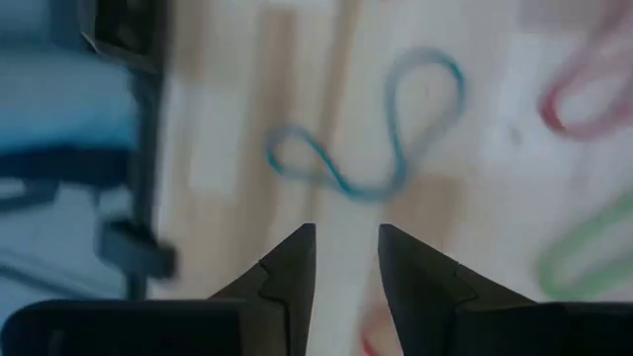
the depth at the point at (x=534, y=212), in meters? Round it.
0.16 m from the camera.

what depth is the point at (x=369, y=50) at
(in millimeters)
That's 166 mm.

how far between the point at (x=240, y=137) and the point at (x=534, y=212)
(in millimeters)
roughly 161 mm

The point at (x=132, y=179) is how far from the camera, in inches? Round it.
Close to 8 in.

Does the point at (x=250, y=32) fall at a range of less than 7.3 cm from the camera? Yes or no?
no

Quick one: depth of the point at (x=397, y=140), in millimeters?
The point at (x=397, y=140) sits about 168 mm away.

